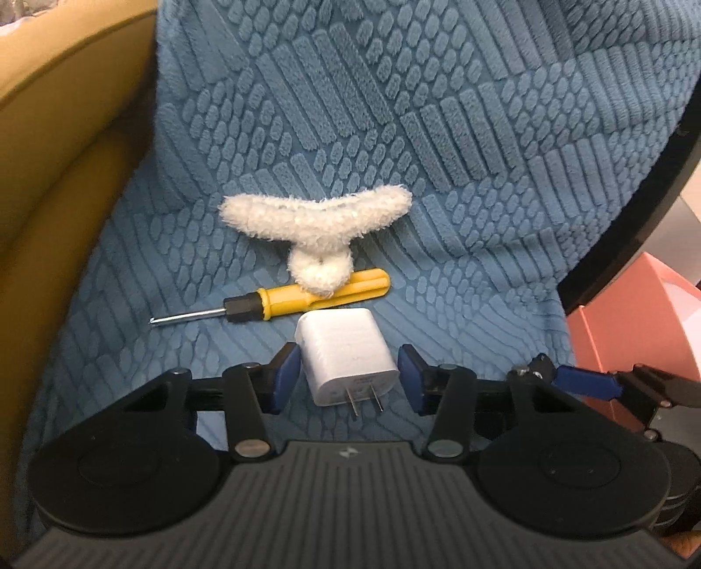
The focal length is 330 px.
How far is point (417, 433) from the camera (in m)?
0.178
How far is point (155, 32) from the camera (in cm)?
11.5
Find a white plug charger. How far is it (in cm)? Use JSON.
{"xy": [346, 358], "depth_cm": 14.4}
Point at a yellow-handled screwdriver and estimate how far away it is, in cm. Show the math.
Pixel: (266, 303)
Edges: (267, 289), (273, 316)
Size in the image = √((273 - 267)² + (316 - 289)²) = 28 px
Actual size ≈ 1.7 cm
Depth = focal length × actual size / size in the image = 330 × 1.7 / 28 = 20.0 cm
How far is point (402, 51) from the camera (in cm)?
14.4
